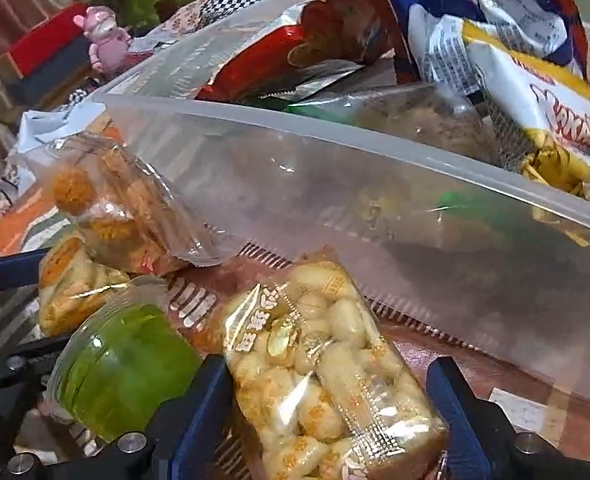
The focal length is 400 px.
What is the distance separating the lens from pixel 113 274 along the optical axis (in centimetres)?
15.1

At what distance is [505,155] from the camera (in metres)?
0.105

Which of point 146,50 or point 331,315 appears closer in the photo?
point 331,315

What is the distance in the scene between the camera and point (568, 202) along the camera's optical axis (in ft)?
0.209

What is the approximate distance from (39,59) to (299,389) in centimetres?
115.1

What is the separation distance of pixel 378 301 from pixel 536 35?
123 mm

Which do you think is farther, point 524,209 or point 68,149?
point 68,149

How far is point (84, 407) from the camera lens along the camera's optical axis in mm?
91

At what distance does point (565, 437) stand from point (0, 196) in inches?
38.73

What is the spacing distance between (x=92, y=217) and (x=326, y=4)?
0.414 feet

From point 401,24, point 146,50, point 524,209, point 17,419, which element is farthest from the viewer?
point 146,50

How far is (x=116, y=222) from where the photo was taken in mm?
147

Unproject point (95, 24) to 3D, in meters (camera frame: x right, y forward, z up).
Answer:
(-0.524, 0.835, 0.564)

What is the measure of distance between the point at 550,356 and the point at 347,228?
0.073m

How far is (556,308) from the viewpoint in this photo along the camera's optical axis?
0.082m

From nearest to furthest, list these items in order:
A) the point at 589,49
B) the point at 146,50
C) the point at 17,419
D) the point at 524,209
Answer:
the point at 524,209 → the point at 17,419 → the point at 589,49 → the point at 146,50

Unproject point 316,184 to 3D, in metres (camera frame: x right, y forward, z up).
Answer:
(0.006, 0.110, 0.015)

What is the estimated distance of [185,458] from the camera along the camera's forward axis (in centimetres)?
7.0

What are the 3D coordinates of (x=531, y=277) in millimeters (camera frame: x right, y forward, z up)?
(54, 81, -8)

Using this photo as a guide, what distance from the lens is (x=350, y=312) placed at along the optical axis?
10.6 cm

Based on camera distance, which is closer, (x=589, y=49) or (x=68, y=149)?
(x=68, y=149)

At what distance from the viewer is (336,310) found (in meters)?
0.107

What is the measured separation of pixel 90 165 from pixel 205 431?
11.6 centimetres
